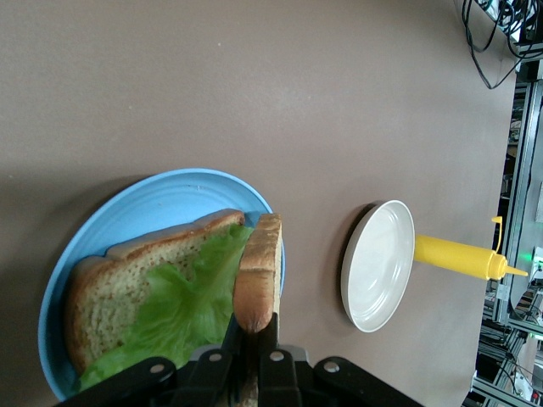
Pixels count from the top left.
The spot at pixel (95,364) is how far from the camera? Round it.

8 in

Which is farther away in this picture, the spot at pixel (238,294) or the spot at pixel (311,224)?

the spot at pixel (311,224)

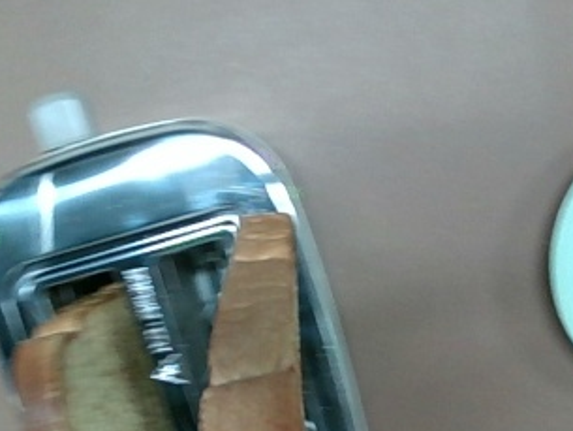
The spot at pixel (273,17) is how far from the camera? Round it.

20 in

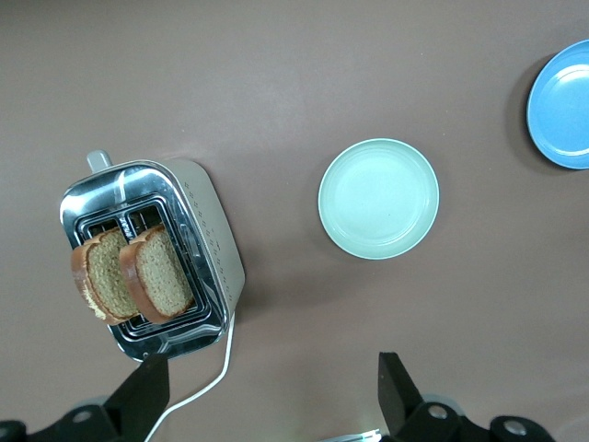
The spot at pixel (16,314) is how far from the camera? Round it.

25 in

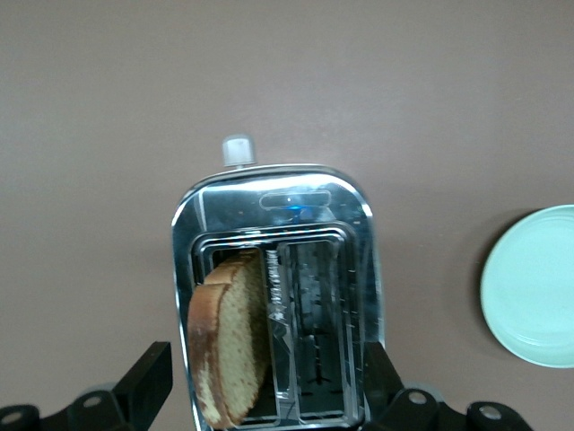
The spot at pixel (483,287) is how far from the camera? Round it.

16 in

